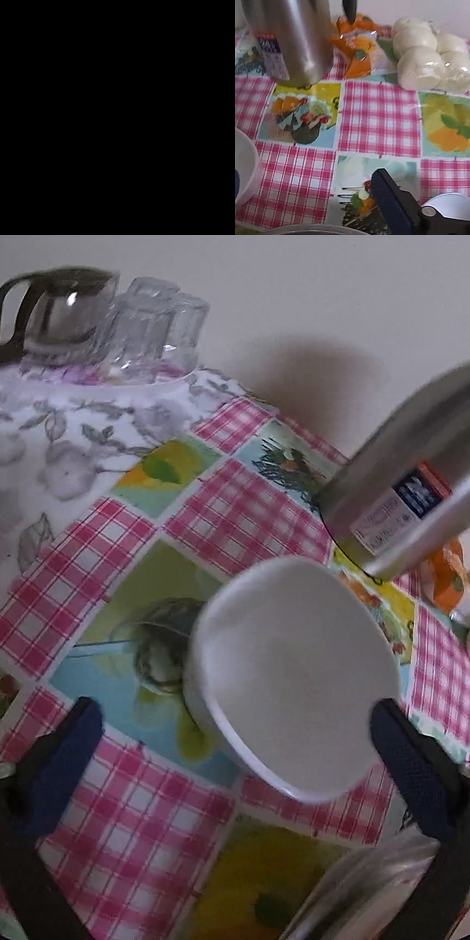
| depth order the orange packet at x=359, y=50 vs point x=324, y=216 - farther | the orange packet at x=359, y=50 |
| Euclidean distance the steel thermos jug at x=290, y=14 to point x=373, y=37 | 16.9 centimeters |
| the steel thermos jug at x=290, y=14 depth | 21.8 centimeters |
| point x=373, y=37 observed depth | 34.3 centimeters |
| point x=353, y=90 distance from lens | 32.7 centimeters |
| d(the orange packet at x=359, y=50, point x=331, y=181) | 20.2 centimeters |
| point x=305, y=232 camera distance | 16.9 centimeters |
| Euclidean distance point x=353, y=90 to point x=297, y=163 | 14.4 centimeters |
